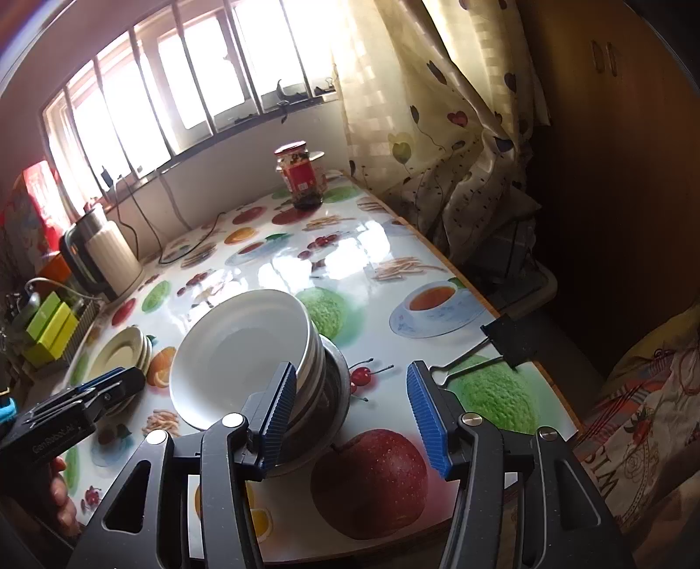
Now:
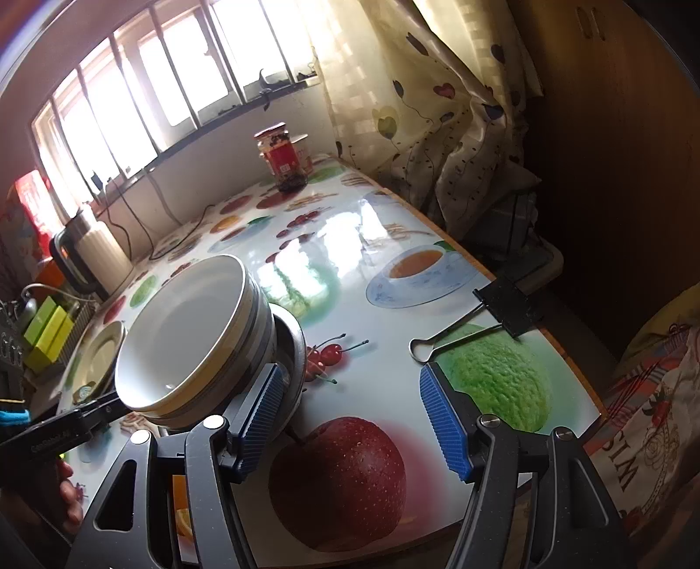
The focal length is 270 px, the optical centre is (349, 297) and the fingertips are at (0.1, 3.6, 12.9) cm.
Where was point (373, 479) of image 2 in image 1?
[401, 479]
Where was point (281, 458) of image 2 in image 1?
[321, 465]
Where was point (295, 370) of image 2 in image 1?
[342, 393]
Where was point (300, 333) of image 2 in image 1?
[343, 361]
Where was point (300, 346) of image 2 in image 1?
[345, 372]
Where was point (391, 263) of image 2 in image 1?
[410, 296]
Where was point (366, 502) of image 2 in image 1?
[396, 496]
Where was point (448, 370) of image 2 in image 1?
[459, 392]
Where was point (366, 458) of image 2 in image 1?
[395, 462]
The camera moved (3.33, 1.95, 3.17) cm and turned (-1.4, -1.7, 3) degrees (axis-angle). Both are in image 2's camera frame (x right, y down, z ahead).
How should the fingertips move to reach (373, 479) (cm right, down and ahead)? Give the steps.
Match in image 1: (401, 479)
Lens distortion: too large to triangulate
Estimated depth ≈ 12.1 cm
Right of the camera ≈ 1.3 cm
Down from the camera ≈ 9.8 cm
From the fingertips = (right, down, depth) - fingertips = (1.3, 9.8, 12.1) - (0.1, 3.6, 12.9) = (1.2, 6.2, -0.8) cm
Between the fingers? no
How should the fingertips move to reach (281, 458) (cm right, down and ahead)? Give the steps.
Match in image 1: (321, 465)
Lens distortion: too large to triangulate
Estimated depth ≈ 14.4 cm
Right of the camera ≈ -4.3 cm
Down from the camera ≈ 10.1 cm
From the fingertips = (right, down, depth) - fingertips = (-4.3, 10.1, 14.4) - (0.1, 3.6, 12.9) = (-4.4, 6.5, 1.5) cm
Between the fingers? no
